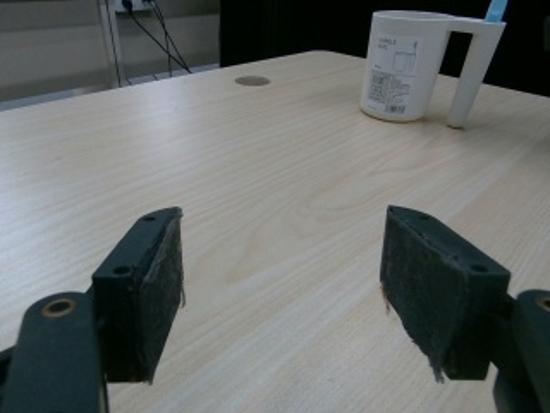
| pixel (454, 59) camera distance | 83cm. |
| depth at pixel (488, 267) | 7cm. |
| pixel (332, 129) distance to camera | 37cm. |
| range to pixel (535, 119) | 43cm. |
| depth to pixel (244, 110) | 41cm. |
